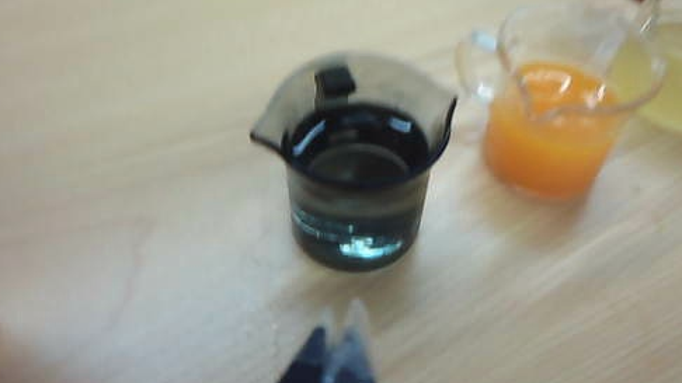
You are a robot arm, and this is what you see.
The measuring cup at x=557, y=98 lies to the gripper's right.
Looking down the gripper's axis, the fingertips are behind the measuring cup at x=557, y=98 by 5.8 inches.
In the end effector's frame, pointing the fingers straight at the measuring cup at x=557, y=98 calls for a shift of 2.8 inches to the right and 1.5 inches down.
